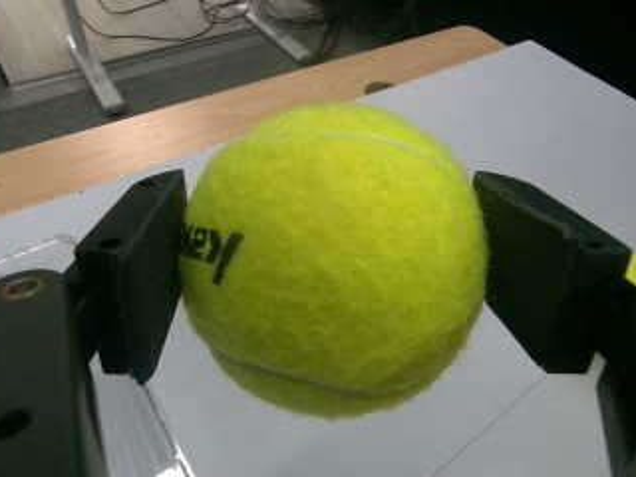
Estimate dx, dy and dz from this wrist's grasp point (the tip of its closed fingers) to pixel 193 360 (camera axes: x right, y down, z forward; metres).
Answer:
(-0.075, 0.078, 0.148)

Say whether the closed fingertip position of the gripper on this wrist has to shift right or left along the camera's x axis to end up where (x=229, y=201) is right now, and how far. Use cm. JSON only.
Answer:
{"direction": "left", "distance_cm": 1.8}

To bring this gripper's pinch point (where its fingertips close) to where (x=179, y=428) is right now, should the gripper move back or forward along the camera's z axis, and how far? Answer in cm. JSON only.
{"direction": "forward", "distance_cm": 12.2}

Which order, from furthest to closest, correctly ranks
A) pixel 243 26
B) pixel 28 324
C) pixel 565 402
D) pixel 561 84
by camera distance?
1. pixel 243 26
2. pixel 561 84
3. pixel 565 402
4. pixel 28 324

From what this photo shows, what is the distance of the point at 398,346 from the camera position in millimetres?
83

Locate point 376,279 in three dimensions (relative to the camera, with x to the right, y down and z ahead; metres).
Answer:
(0.011, 0.007, 0.080)

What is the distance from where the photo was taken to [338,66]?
1.784 feet

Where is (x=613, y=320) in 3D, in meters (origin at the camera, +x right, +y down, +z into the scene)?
(0.053, 0.015, 0.079)

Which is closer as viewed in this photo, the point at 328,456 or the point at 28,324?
the point at 28,324

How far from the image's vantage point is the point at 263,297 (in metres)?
0.084

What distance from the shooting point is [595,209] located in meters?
0.396

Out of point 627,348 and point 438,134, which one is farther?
point 438,134

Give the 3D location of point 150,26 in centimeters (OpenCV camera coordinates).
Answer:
(-75.8, -95.5, 190.5)

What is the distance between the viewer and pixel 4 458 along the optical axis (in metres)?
0.044

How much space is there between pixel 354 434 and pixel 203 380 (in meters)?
0.092

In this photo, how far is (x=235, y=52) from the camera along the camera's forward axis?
185.8 centimetres

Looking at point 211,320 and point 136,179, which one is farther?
point 136,179

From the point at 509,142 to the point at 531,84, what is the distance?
135mm

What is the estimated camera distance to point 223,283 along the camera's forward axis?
8.7 cm

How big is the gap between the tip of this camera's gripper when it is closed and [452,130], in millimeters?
380

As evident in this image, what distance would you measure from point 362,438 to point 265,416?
2.20 inches

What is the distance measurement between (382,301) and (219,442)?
189mm

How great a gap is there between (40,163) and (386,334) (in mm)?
402

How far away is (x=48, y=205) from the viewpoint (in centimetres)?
31.9

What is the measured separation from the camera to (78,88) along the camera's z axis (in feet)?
5.090

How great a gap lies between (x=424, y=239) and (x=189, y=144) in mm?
376

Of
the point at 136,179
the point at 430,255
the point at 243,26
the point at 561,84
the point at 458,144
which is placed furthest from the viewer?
the point at 243,26
